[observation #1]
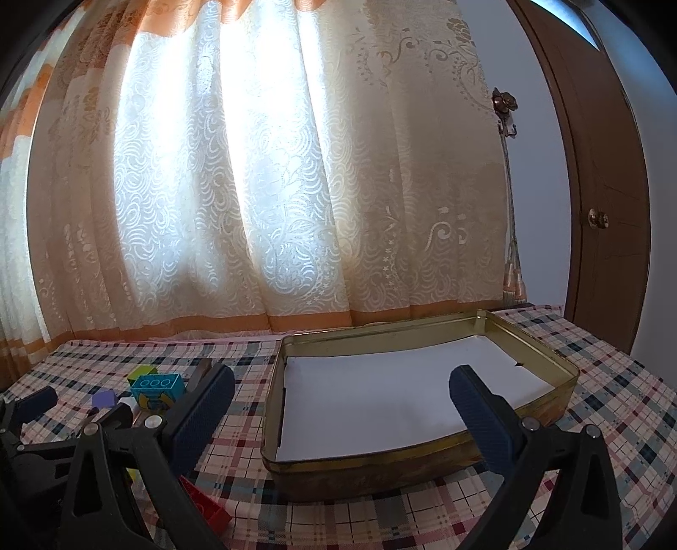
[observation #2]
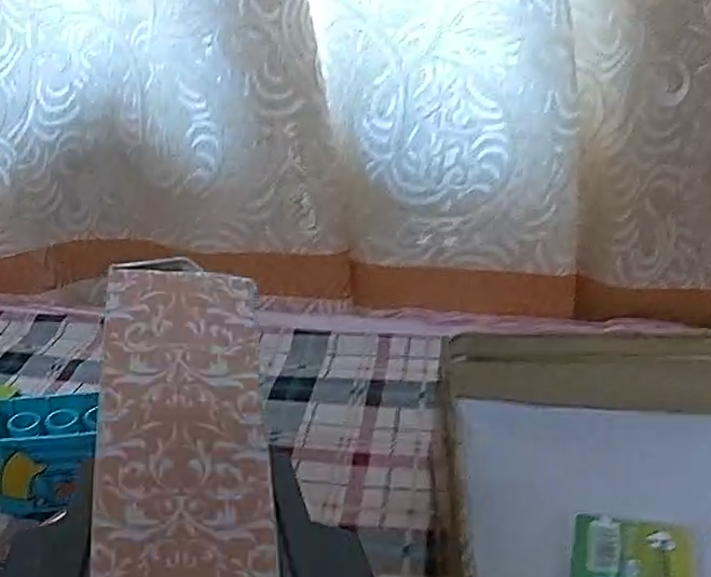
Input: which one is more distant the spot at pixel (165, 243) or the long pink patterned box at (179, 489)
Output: The spot at pixel (165, 243) is further.
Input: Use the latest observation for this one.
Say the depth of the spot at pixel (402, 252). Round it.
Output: The spot at pixel (402, 252) sits about 16in away.
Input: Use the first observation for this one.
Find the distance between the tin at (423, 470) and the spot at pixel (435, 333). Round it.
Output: Straight line: 9in.
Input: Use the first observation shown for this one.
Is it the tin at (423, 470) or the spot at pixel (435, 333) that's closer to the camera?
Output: It looks like the tin at (423, 470) is nearer.
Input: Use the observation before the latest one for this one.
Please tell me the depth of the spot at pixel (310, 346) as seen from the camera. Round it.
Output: Looks like 13in.
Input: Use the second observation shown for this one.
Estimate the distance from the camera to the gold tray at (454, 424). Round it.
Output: That's 9in.
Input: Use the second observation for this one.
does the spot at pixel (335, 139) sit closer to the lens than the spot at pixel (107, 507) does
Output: No
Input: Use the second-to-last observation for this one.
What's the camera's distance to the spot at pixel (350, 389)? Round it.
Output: 11in from the camera.
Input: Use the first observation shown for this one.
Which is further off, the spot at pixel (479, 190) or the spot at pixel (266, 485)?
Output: the spot at pixel (479, 190)
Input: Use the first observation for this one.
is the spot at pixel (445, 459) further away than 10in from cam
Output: No
